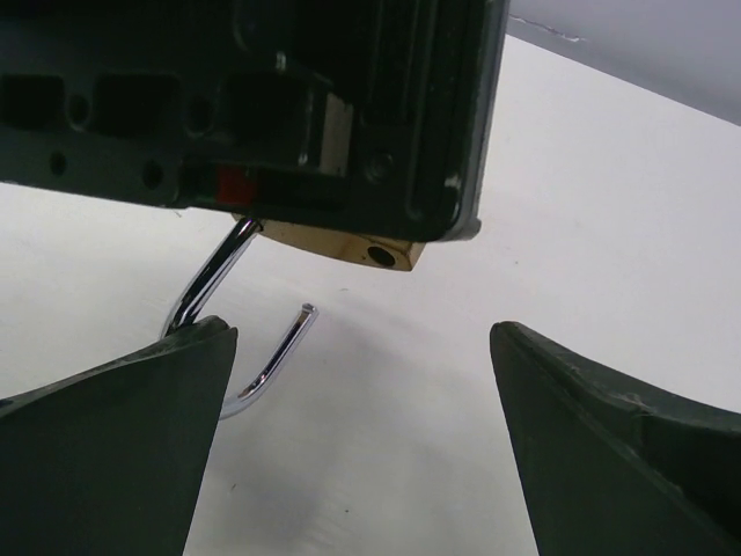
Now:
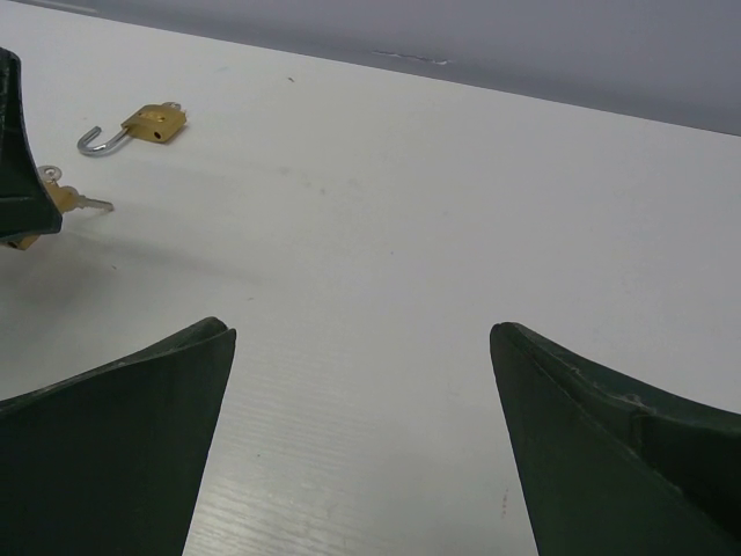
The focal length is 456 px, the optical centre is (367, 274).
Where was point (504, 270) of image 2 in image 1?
[650, 310]
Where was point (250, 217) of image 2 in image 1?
hidden
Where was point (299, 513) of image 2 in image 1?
out of view
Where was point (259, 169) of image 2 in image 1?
hidden
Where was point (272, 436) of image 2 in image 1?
[368, 485]
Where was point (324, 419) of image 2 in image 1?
[435, 473]
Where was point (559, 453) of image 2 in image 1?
on the gripper
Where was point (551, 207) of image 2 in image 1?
[702, 240]
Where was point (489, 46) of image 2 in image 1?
[634, 31]
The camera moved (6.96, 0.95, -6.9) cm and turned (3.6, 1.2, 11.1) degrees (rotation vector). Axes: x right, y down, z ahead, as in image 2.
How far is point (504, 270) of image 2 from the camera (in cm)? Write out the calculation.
In image 1: (650, 310)
Lens distortion: small
With the camera's turn undone = (650, 310) rotated by (-3.6, -1.2, -11.1) degrees = (642, 284)
Disparity in x = 642 − 504 = 138 px
Pixels from centre = 642 − 367 = 275 px
Depth = (focal length × move right − pixels from centre × move ahead) / disparity = (456 × 6.96 − 275 × (-6.9)) / 138 = (3173.76 − (-1897.5)) / 138 = 5071.26 / 138 = 36.7 cm
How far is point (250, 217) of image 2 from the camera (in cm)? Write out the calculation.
In image 1: hidden, so can't triangulate
Depth ≈ 38.0 cm
